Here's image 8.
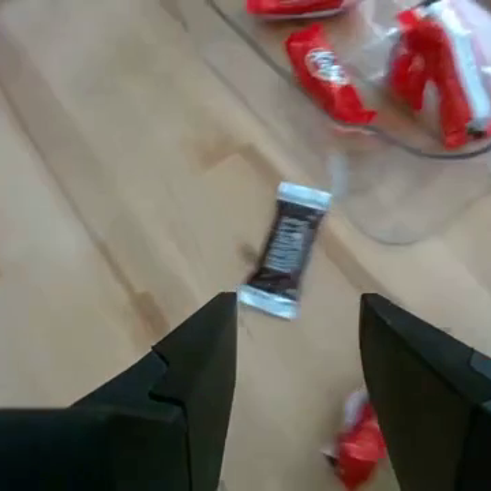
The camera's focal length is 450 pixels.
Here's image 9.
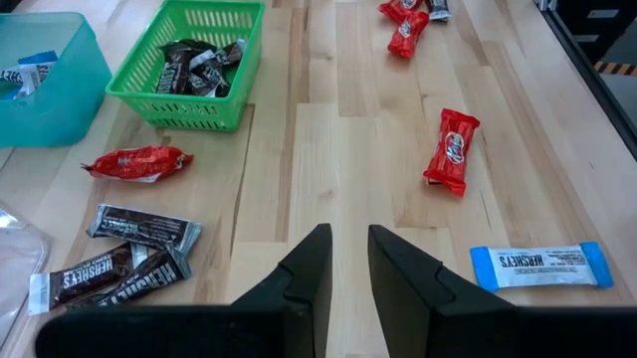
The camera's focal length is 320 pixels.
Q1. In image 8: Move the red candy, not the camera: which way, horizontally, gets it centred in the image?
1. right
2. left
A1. 2.

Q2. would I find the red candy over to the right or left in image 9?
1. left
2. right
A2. 1.

